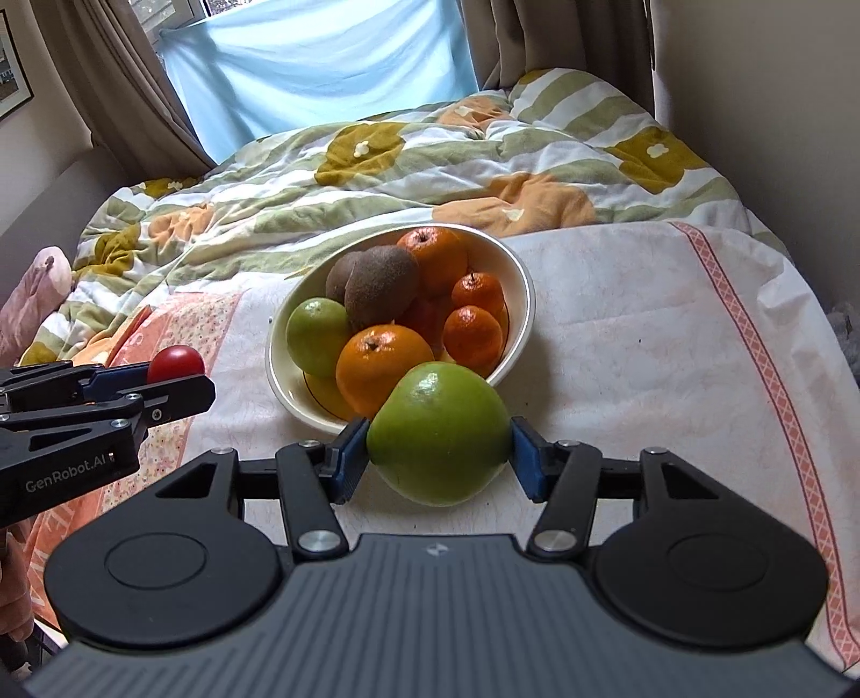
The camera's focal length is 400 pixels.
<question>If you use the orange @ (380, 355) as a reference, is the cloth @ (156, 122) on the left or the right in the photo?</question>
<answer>left</answer>
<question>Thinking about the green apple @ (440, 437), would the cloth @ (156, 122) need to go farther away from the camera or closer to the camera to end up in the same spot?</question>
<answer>closer</answer>
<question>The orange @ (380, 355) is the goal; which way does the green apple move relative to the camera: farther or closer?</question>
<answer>farther</answer>
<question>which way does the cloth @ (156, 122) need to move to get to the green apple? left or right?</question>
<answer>right</answer>
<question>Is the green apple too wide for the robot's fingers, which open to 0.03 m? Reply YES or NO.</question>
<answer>YES</answer>
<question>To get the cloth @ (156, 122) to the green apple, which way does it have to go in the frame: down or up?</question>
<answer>down</answer>
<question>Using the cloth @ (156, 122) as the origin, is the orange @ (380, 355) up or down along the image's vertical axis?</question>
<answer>down</answer>
